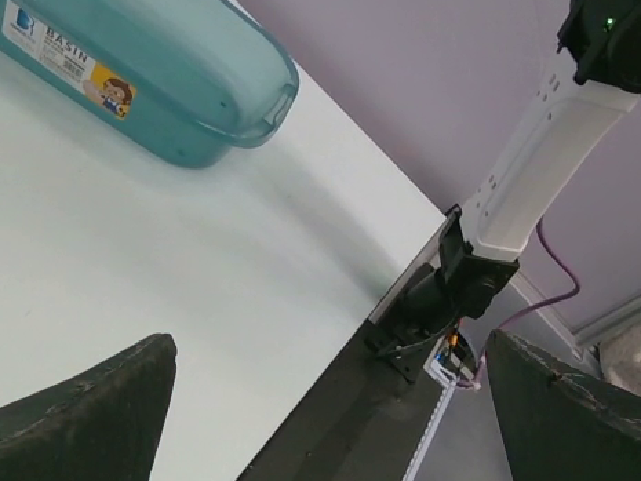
Find the distance between point (4, 148) and the camera. Report lengths in cm. A rough figure will do. 46
Please tell me the depth of point (309, 400) as seen from the camera. Report lengths in cm. A rough figure will do. 48
i need the depth for point (479, 178)
Report lengths in cm. A rough figure will do. 87
From the camera, how far is point (514, 426)? Report lengths in cm. A rough figure will do. 12
Quick one: depth of point (342, 440)? Report lengths in cm. A rough figure will do. 47
I want to know how far point (87, 459) is from the camera. Report lengths in cm. A rough figure will do. 10
